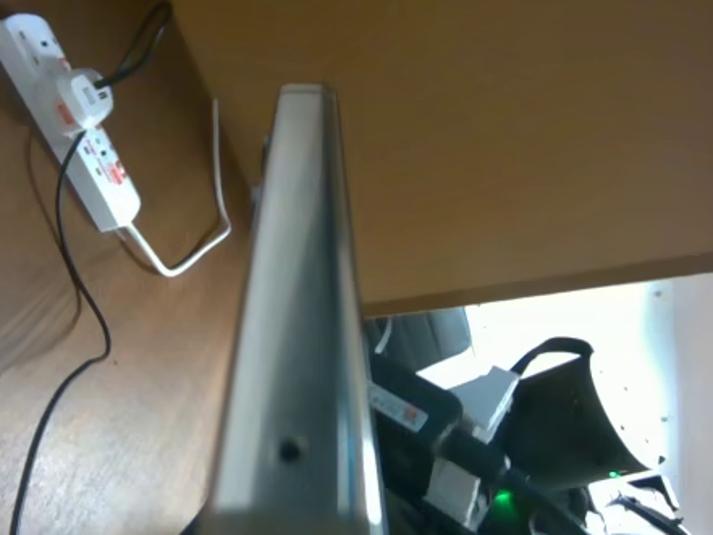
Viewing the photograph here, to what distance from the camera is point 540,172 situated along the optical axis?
829mm

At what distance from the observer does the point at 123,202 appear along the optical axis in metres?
0.518

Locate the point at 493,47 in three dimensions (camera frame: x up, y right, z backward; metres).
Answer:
(0.308, 0.191, -0.748)

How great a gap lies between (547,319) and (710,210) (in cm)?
236.0

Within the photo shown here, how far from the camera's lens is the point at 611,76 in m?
0.745

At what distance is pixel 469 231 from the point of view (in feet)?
2.958

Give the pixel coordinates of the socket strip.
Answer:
(101, 168)

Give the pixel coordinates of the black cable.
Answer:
(86, 294)

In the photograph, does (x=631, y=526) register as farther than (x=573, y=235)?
No

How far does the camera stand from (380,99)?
80.8 centimetres

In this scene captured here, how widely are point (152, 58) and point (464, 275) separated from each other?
611 millimetres

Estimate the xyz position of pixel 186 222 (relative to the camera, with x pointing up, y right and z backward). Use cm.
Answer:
(6.0, -22.6, -68.1)

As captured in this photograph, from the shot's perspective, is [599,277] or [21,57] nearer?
[21,57]

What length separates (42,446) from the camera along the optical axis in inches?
15.32

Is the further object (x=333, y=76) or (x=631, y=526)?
(x=333, y=76)

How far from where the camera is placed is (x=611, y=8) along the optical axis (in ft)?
2.309

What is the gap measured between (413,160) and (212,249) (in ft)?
1.143

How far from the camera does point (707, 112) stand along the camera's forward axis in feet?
2.466

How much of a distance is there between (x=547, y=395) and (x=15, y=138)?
45.6cm
